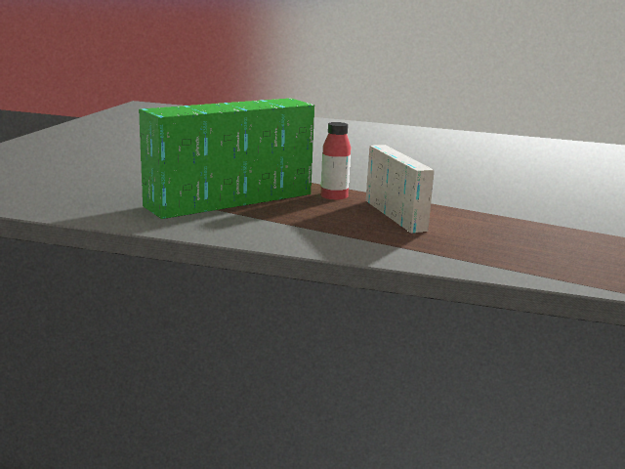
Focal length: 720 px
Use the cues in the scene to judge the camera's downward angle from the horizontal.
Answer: About 20°.
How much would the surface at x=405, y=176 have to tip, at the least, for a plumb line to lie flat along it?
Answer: About 0°.
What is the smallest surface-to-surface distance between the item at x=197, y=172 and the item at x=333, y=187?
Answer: About 1.5 cm.
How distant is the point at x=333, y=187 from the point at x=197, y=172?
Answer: About 21.5 cm.
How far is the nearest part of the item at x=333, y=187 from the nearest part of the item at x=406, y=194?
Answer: About 3.1 cm.
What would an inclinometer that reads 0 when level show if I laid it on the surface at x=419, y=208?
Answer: About 90°.
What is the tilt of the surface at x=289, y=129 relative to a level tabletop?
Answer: About 90°.
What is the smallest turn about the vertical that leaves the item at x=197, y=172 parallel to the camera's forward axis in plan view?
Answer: About 54°.
